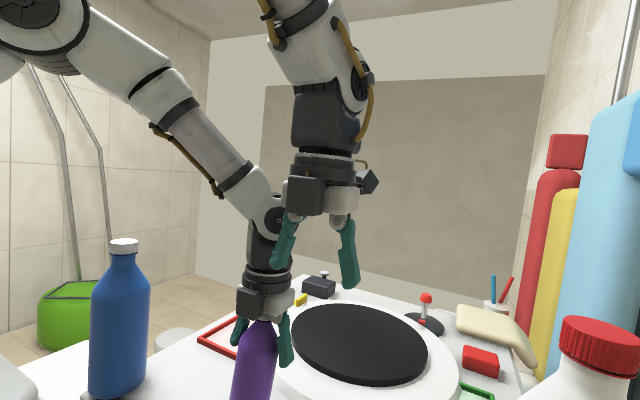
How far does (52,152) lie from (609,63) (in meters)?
3.198

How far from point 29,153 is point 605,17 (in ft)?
10.755

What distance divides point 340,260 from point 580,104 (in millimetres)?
1521

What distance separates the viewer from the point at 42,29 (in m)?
0.266

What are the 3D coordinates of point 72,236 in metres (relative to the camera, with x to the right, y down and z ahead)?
(-1.882, 0.278, 2.235)

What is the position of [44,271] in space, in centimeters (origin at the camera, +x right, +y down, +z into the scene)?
(-208.0, 54.0, 221.9)

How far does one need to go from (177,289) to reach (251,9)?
109.25 inches

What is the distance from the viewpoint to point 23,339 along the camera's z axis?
79.47 inches

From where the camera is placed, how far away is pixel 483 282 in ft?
11.890

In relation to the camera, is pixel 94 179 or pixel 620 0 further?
pixel 94 179

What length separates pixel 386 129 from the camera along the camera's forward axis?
4075 millimetres

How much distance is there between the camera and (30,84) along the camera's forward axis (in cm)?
201.3

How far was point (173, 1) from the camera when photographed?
257.5 cm

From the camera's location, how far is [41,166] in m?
2.122

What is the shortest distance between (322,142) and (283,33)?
0.094 metres

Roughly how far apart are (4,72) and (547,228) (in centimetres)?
139.2

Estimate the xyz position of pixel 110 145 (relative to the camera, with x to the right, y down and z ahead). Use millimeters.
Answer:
(-1791, -466, 2513)

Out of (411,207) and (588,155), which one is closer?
(588,155)

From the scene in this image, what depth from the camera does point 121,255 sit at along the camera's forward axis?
1.479 ft

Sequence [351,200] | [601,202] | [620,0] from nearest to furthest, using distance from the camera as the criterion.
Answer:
[351,200], [601,202], [620,0]

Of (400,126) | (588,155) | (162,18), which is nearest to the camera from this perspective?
(588,155)

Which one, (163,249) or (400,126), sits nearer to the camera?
(163,249)

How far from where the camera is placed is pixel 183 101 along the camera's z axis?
13.10 inches
